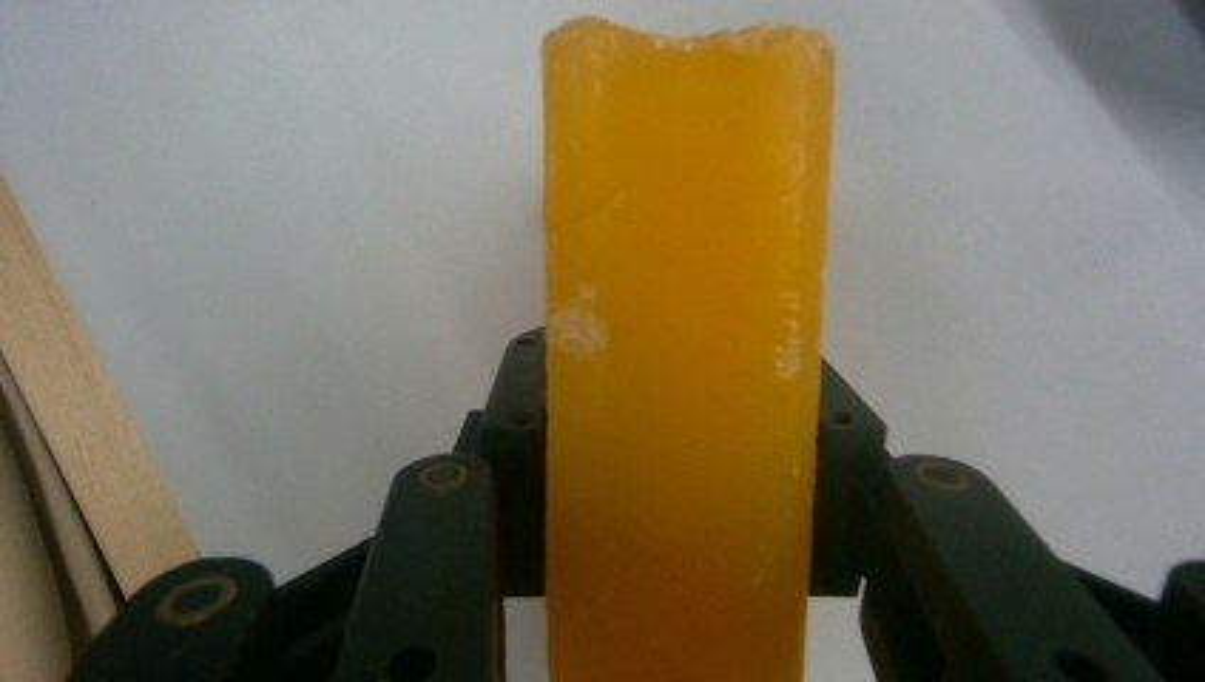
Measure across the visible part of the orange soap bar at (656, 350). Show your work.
Real size ≈ 3.0 cm
Edges: (549, 350), (817, 350)
Size in the image = 817 − 549 = 268 px
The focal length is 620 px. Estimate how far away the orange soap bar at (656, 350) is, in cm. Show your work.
Distance from the camera = focal length × real size / size in the image = 620 × 3.0 / 268 = 6.9 cm
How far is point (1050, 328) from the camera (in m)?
0.15
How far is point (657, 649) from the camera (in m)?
0.07
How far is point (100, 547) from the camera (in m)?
0.14
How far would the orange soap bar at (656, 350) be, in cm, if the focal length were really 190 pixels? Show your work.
Distance from the camera = focal length × real size / size in the image = 190 × 3.0 / 268 = 2.1 cm
